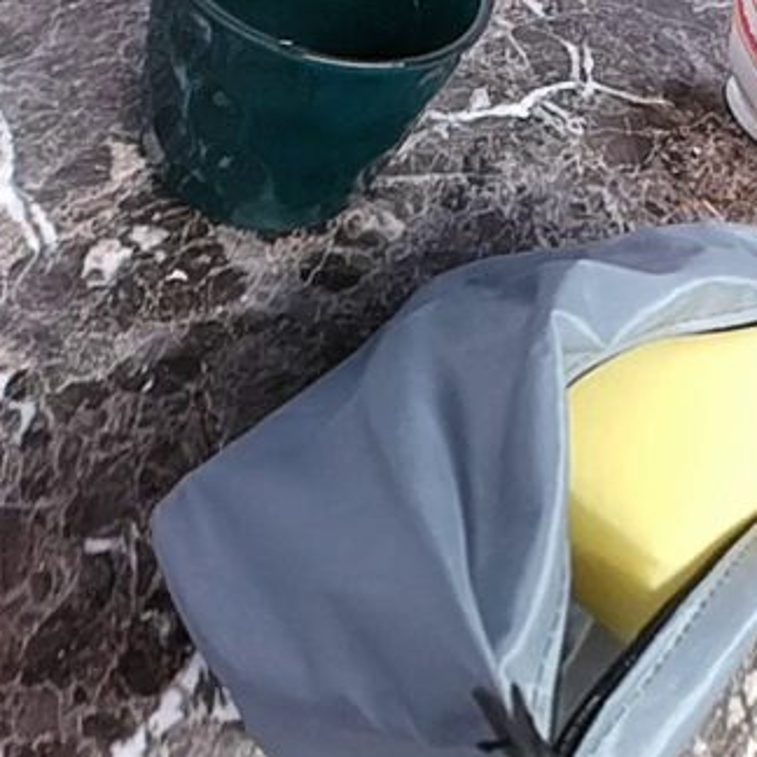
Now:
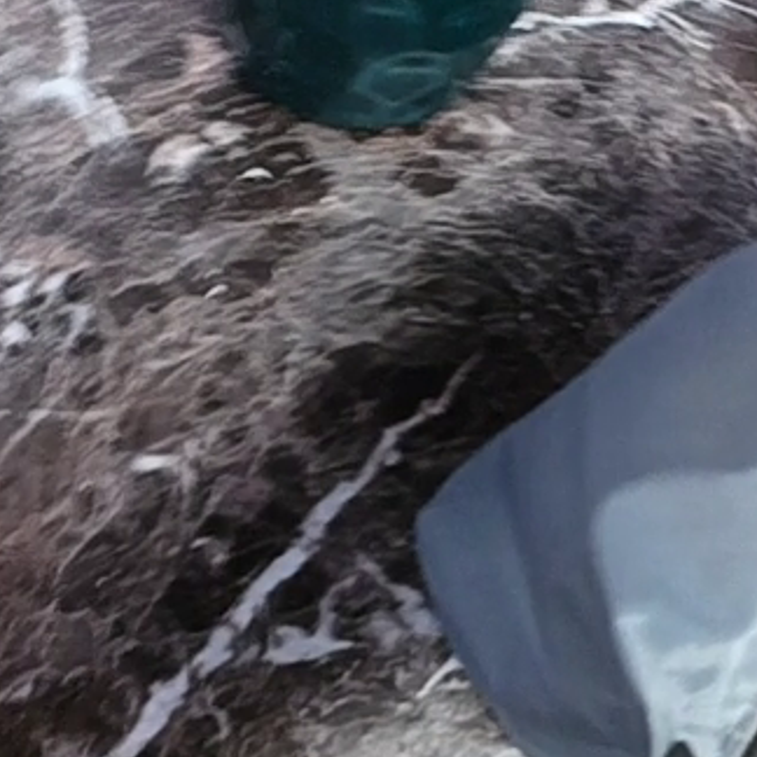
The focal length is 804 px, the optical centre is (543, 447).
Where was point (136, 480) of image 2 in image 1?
[88, 561]
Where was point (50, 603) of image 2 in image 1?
[15, 677]
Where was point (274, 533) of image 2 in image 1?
hidden
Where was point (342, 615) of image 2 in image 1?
hidden
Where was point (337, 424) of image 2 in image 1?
hidden
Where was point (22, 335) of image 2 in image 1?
out of view
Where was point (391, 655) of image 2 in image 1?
hidden
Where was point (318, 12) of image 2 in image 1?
[235, 133]
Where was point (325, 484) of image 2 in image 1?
hidden
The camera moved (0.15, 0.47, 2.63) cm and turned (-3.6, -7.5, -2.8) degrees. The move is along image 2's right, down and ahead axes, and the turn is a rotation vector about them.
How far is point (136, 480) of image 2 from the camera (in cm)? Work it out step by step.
In image 1: (88, 561)
Lens distortion: too large to triangulate
Estimated depth ≈ 17.1 cm
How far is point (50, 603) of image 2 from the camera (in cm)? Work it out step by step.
In image 1: (15, 677)
Lens distortion: too large to triangulate
Estimated depth ≈ 15.7 cm
